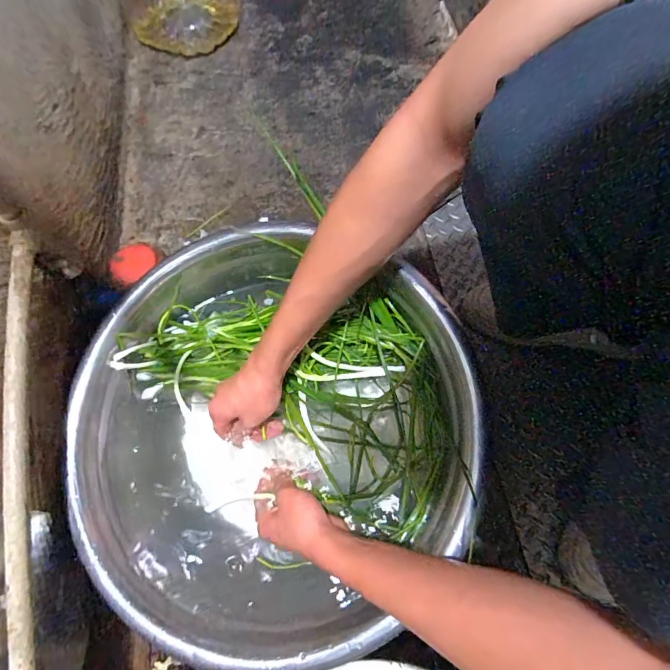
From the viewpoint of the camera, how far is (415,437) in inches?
19.18

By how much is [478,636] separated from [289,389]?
0.33 m

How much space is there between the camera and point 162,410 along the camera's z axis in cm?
51.9

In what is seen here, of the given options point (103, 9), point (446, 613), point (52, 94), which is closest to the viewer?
point (446, 613)

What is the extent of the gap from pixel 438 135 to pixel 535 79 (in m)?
0.08

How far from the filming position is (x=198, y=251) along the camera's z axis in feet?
1.68

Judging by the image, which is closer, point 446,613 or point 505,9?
point 505,9

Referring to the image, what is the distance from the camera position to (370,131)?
0.79 metres

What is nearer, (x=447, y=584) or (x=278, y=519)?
(x=447, y=584)

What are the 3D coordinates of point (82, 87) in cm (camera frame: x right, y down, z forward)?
(-40.7, -39.7, 64.9)

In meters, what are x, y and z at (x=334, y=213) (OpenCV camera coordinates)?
(-0.001, -0.106, 0.353)

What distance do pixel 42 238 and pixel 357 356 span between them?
39.8cm

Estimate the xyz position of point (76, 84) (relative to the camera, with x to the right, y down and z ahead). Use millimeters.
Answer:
(-399, -386, 622)

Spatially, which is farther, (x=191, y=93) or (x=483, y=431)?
(x=191, y=93)

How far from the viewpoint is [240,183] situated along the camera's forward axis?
74.7 centimetres

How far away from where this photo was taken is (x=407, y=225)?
35.7cm

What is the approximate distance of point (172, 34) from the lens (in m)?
0.93

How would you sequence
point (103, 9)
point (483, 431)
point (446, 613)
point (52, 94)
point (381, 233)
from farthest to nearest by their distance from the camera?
1. point (103, 9)
2. point (52, 94)
3. point (483, 431)
4. point (381, 233)
5. point (446, 613)

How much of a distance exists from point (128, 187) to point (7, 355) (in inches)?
18.51

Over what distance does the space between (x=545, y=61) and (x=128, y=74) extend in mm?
917

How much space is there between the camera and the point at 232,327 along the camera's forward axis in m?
0.55

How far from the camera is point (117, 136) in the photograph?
0.80 metres

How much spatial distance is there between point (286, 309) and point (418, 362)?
0.598 feet
